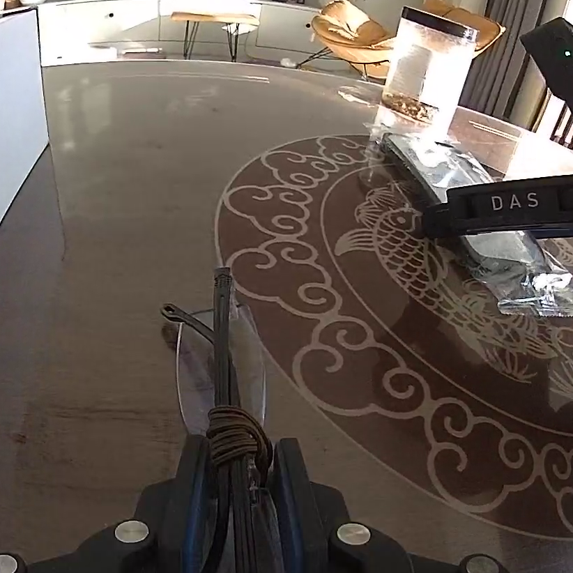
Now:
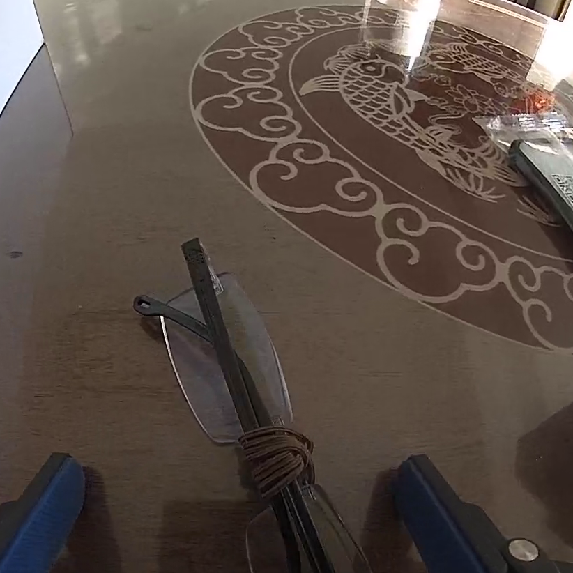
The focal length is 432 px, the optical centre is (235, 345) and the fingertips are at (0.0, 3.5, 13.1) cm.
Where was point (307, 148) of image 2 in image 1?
[350, 329]
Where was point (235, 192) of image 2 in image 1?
[278, 384]
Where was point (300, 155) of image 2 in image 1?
[344, 339]
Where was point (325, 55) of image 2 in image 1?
[354, 202]
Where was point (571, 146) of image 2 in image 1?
out of view
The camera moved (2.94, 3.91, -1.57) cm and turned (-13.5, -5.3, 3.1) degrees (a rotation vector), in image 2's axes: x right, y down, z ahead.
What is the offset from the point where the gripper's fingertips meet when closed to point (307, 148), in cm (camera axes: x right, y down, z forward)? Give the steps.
Match in image 1: (350, 329)
Lens distortion: large, but it has little effect on this depth
Without the rotation = (350, 329) rotated by (13.5, 5.3, -3.1) degrees = (396, 214)
Disparity in x = 396 - 307 = 89 px
Pixels from centre = 396 - 235 = 161 px
Depth = (focal length * move right - pixels from centre * move ahead) / disparity = (432 * 2.94 - 161 * (-1.57)) / 89 = (1270.08 - (-252.77)) / 89 = 1522.85 / 89 = 17.1 cm
Right of the camera: about 3.1 cm
Down from the camera: about -8.5 cm
From the fingertips = (right, down, depth) - fingertips = (3.1, -8.5, 17.1) - (0.0, 3.5, 13.1) = (3.1, -12.0, 4.0) cm
Would the fingertips close on that exact spot? no
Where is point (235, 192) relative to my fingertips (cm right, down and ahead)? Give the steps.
Match in image 1: (278, 384)
Lens distortion: too large to triangulate
Depth: about 16.6 cm
Right of the camera: about 0.0 cm
Down from the camera: about -6.2 cm
From the fingertips = (right, down, depth) - fingertips = (0.0, -6.2, 16.6) - (0.0, 3.5, 13.1) = (0.0, -9.7, 3.5) cm
Would the fingertips close on that exact spot? no
